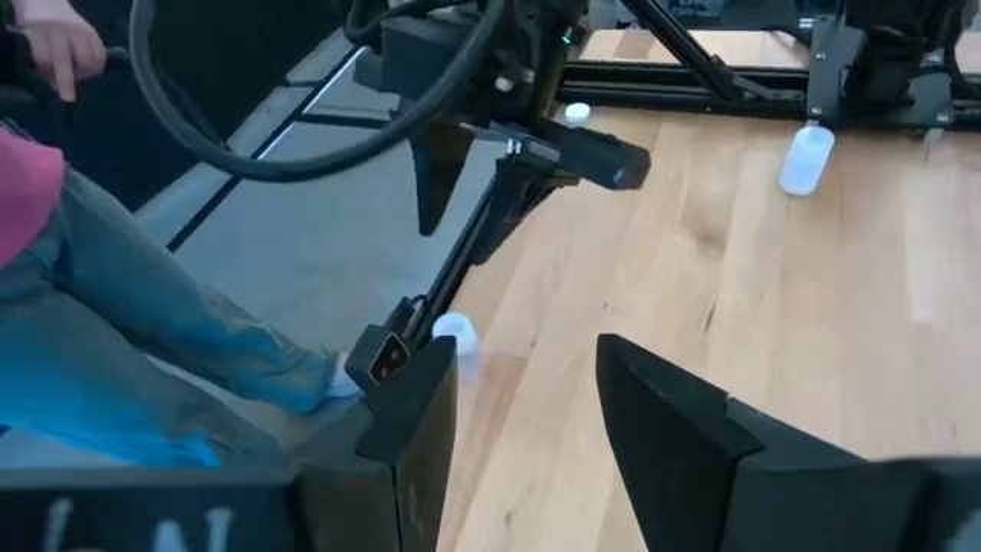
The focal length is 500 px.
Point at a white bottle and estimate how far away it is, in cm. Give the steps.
Pixel: (813, 144)
Endpoints: (793, 195), (818, 126)
Size in the image = √((818 - 793)² + (195 - 126)²) = 73 px
Actual size ≈ 6.8 cm
Distance from the camera = focal length · actual size / size in the image = 500 · 6.8 / 73 = 46.6 cm
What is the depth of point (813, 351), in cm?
39.1
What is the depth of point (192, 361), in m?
1.073
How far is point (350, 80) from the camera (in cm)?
267.3
